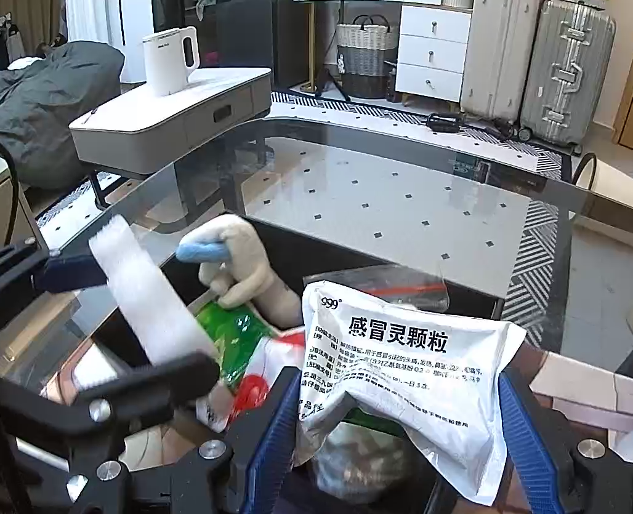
- For the point at x=576, y=346 and the point at x=410, y=287, which is farther from the camera?
- The point at x=576, y=346 is the farther one.
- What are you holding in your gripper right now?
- A white printed pouch
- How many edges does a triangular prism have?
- A triangular prism has nine edges.
- quick q: the white printed medicine pouch at x=414, y=360 under 20 cm from the cam? Answer yes or no.
- Yes
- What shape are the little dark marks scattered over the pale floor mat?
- They are small diamonds or tilted squares.
- The point at x=180, y=146 closer than 50 cm to the lens? Answer yes or no.
- No
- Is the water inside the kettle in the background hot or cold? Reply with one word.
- Unknown
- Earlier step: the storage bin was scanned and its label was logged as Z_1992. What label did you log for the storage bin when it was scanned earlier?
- Z_1992
- What's the depth to the point at x=471, y=359?
- The camera is 11.4 cm from the point at x=471, y=359.
